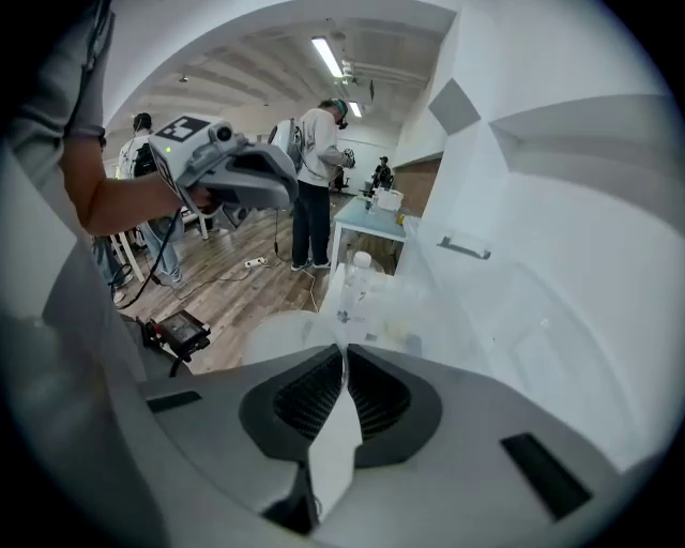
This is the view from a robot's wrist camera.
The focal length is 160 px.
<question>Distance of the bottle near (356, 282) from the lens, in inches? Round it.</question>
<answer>16</answer>
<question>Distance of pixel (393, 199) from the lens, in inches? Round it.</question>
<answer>63</answer>
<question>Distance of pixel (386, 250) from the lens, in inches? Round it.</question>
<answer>101</answer>
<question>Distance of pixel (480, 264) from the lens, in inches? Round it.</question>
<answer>17</answer>
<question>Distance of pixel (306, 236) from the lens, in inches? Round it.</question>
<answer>66</answer>
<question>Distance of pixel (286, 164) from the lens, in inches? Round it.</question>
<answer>5</answer>
